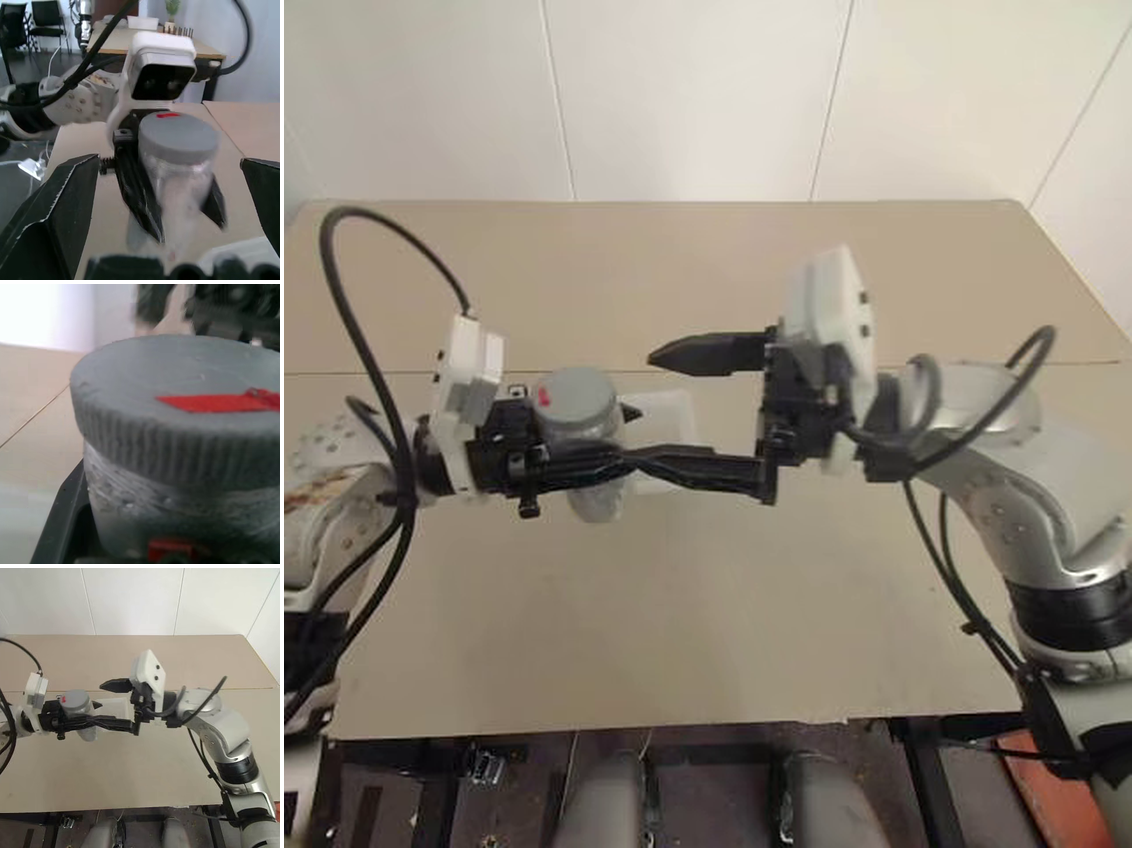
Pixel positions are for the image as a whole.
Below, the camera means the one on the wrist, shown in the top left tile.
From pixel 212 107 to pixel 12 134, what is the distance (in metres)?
0.555

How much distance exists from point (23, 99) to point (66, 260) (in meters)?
0.248

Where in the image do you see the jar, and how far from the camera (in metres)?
(175, 175), 0.116 metres

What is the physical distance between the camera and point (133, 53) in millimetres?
149

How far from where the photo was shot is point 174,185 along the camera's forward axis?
116 millimetres

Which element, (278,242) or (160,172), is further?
(160,172)

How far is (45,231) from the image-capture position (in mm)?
59

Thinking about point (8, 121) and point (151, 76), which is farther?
point (8, 121)

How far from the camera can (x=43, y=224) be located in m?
0.058

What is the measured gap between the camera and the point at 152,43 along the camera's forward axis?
0.143 m

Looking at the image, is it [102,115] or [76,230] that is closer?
[76,230]

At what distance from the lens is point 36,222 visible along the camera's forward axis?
58 mm

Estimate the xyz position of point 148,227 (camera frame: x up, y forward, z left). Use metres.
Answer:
(-0.045, 0.117, -0.004)

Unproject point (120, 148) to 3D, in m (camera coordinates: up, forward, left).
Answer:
(-0.006, 0.162, 0.014)

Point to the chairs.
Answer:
[46,14]

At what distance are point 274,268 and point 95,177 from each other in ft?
0.235

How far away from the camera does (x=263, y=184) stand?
8.5 centimetres

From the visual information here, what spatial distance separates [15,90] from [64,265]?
26.4 cm

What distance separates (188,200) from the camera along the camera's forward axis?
0.387ft
